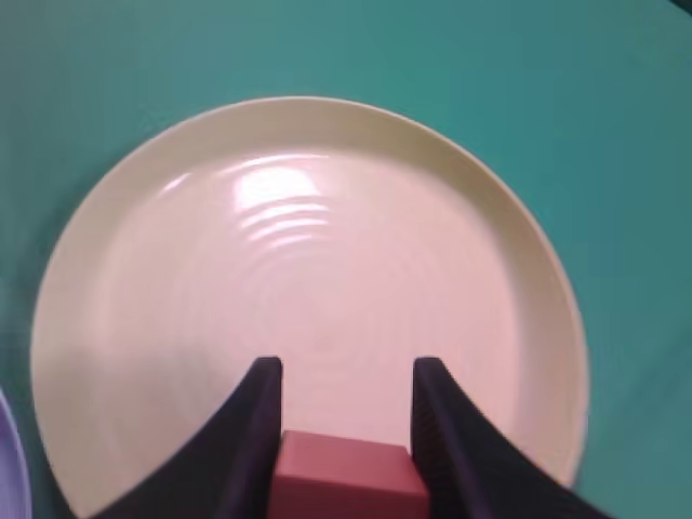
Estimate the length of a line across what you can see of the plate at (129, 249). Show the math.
Actual span ≈ 19.7 cm
Edges: (34, 317), (567, 281)
Apparent span = √((567 - 34)² + (317 - 281)²) = 534 px
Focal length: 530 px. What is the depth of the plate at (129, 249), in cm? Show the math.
Distance from the camera = focal length × actual span / apparent span = 530 × 19.7 / 534 = 19.6 cm
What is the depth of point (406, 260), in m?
0.23
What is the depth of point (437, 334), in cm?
21.2
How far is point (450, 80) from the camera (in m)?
0.30
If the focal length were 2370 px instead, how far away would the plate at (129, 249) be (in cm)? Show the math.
Distance from the camera = focal length × actual span / apparent span = 2370 × 19.7 / 534 = 87.4 cm
